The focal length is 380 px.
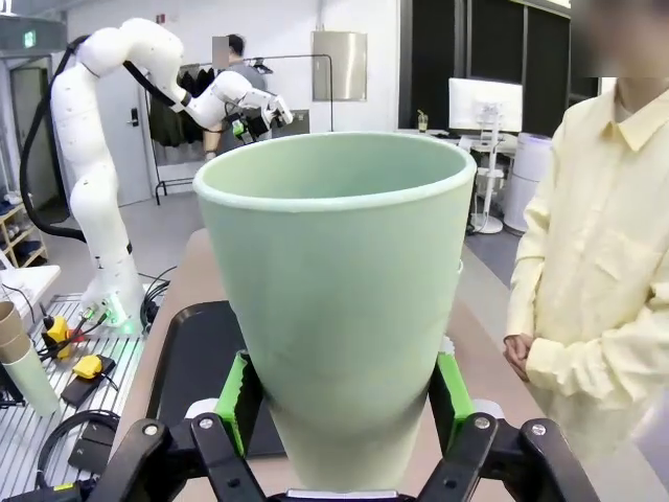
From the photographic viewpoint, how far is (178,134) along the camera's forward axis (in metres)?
3.485

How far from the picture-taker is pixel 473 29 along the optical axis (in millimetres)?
3695

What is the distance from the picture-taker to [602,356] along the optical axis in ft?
1.654

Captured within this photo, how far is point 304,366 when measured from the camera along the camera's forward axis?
108 mm

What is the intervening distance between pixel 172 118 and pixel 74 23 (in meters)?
1.810

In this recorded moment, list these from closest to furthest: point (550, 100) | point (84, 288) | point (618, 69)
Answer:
point (618, 69) → point (84, 288) → point (550, 100)

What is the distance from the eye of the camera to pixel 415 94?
3980 millimetres

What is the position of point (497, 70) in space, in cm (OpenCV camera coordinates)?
(196.2, -233.9, 394.4)

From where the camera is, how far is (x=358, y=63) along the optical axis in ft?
11.781

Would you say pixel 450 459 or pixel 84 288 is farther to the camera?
pixel 84 288

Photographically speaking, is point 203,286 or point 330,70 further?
point 330,70

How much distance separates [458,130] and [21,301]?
3.179 m

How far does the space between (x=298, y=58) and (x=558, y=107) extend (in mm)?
3456

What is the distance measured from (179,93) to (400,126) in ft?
11.468

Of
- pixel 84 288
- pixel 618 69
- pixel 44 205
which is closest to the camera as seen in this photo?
pixel 618 69

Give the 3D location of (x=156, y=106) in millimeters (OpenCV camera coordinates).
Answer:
(-1848, -1587, 3340)

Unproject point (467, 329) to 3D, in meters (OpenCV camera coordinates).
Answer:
(0.228, 0.120, 0.627)

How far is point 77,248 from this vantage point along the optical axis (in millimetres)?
2940

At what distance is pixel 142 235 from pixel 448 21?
404.2 cm

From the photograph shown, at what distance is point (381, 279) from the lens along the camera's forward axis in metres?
0.091

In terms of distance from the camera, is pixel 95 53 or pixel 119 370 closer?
pixel 95 53

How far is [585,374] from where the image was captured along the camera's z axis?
1.697 feet

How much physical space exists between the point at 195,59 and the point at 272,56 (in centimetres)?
80.2
